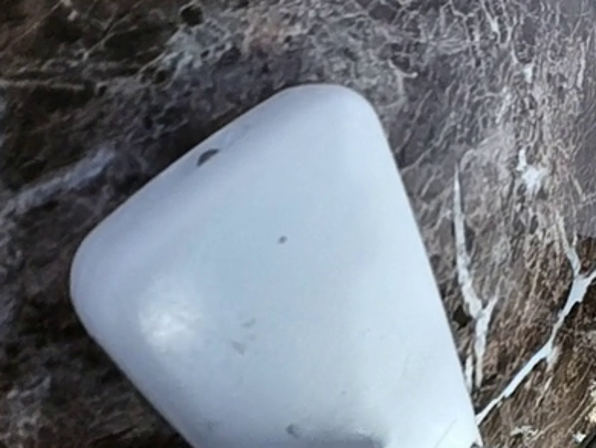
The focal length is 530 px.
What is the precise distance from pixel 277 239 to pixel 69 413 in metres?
0.046

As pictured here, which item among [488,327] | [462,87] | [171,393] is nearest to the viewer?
[171,393]

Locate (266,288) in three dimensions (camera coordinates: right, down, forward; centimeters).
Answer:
(-0.4, 0.9, 7.1)

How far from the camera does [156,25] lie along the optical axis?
73 millimetres

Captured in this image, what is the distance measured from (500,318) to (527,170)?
4.5 cm

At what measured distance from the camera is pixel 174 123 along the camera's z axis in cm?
7.8

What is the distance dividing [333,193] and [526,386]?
0.139 metres

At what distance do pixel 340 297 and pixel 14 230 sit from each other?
4.9 centimetres

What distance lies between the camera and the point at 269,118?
7.1cm

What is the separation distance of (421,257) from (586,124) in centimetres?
11.3

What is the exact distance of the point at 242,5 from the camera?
3.15 inches

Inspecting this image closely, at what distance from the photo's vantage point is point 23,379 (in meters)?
0.071

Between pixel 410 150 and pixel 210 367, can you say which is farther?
pixel 410 150

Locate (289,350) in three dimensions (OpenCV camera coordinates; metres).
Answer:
(-0.001, 0.019, 0.075)

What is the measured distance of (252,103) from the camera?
85 mm

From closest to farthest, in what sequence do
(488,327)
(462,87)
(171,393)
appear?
1. (171,393)
2. (462,87)
3. (488,327)

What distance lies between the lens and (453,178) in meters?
0.120

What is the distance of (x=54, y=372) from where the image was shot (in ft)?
0.243

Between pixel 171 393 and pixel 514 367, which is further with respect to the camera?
pixel 514 367

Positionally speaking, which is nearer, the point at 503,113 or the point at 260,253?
the point at 260,253

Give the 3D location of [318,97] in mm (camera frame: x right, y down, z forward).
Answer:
(3, -18, 74)

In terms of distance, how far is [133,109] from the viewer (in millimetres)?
74
